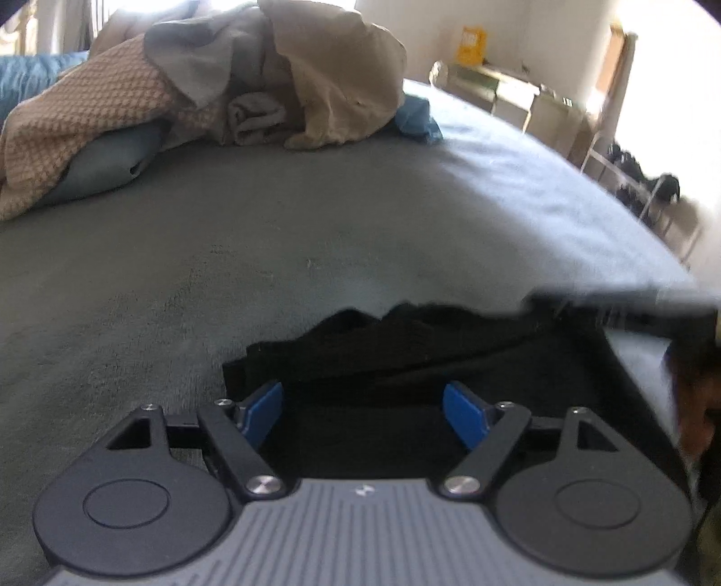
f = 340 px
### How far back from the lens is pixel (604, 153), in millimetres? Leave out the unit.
1380

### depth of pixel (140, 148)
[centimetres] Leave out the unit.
29.4

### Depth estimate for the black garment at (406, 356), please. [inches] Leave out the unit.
6.6

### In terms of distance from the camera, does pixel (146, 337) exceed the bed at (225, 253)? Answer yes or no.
no

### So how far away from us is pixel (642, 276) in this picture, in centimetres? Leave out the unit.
35.1

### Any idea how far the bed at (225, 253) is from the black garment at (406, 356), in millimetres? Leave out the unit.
154

